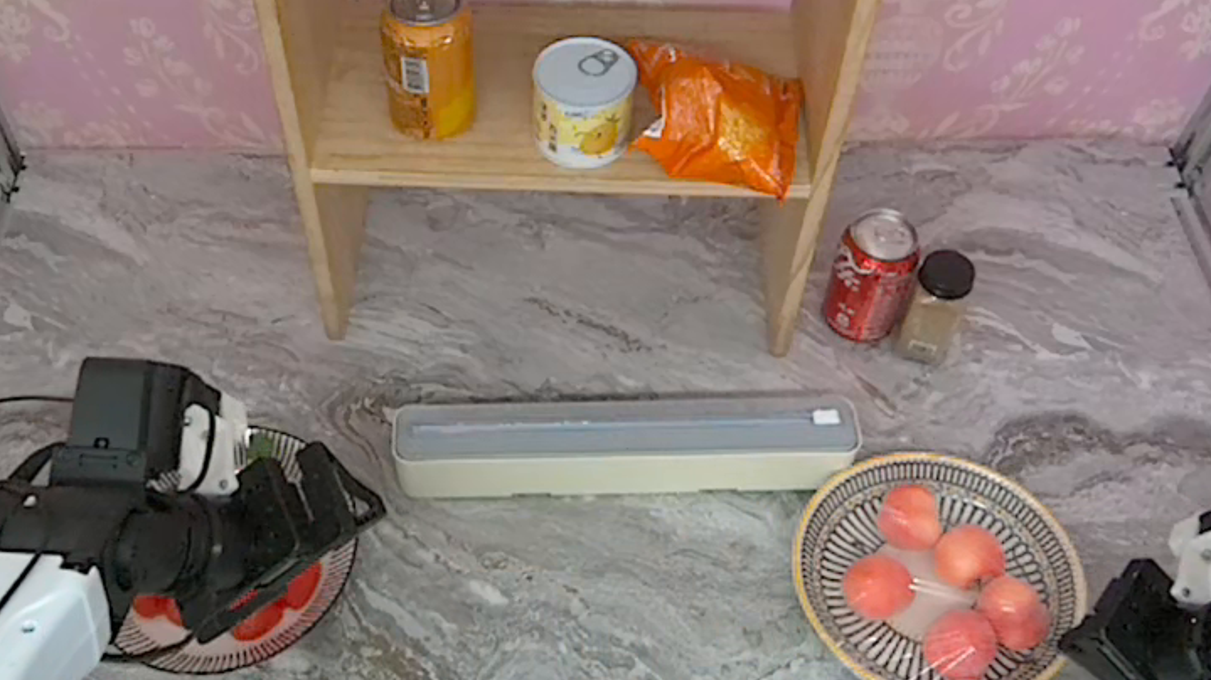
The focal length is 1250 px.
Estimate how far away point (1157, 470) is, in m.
1.010
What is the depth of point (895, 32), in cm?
115.1
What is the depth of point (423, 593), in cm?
94.6
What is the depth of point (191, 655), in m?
0.889
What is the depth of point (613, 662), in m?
0.908
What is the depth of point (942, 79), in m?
1.194
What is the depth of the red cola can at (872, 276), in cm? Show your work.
Edges: (850, 342), (893, 211)
Physical span ≈ 12.2 cm
Apparent span = √((893 - 850)² + (342 - 211)²) = 138 px
Depth = focal length × physical span / apparent span = 1250 × 12.2 / 138 = 110.5 cm
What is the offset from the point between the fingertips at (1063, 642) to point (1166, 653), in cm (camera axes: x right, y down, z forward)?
1.2, -2.7, -11.7
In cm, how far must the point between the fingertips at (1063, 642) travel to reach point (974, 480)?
14.1
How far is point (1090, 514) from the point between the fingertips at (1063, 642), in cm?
15.2
